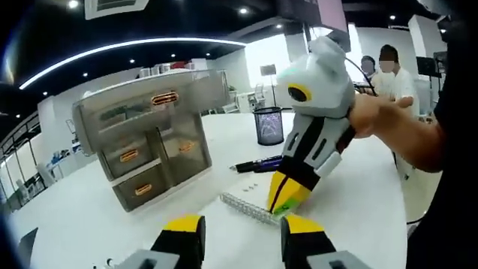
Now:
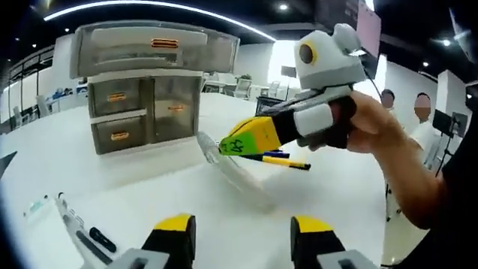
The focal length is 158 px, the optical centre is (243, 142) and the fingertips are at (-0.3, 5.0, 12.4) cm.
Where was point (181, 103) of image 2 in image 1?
[189, 141]
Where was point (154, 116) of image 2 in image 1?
[168, 162]
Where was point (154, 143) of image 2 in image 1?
[176, 186]
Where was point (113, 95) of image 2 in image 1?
[125, 155]
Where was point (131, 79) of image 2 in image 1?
[138, 135]
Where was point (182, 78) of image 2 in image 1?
[182, 118]
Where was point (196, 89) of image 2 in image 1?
[198, 125]
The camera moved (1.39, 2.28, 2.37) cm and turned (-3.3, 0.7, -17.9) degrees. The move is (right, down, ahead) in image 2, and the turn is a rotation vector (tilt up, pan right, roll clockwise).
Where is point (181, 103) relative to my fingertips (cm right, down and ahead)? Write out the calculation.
Same point in image 1: (189, 141)
Lens distortion: too large to triangulate
Depth ≈ 28.9 cm
Right of the camera ≈ -12.1 cm
Down from the camera ≈ -7.6 cm
Offset = (right, down, depth) - fingertips = (-12.1, -7.6, 28.9) - (-0.3, 5.0, 12.4) = (-11.8, -12.6, 16.5) cm
Is that point where the fingertips would close? no
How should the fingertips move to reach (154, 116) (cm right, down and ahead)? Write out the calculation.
Same point in image 1: (168, 162)
Lens distortion: too large to triangulate
Depth ≈ 25.7 cm
Right of the camera ≈ -16.5 cm
Down from the camera ≈ -4.8 cm
Offset = (right, down, depth) - fingertips = (-16.5, -4.8, 25.7) - (-0.3, 5.0, 12.4) = (-16.2, -9.8, 13.3) cm
Is that point where the fingertips would close? no
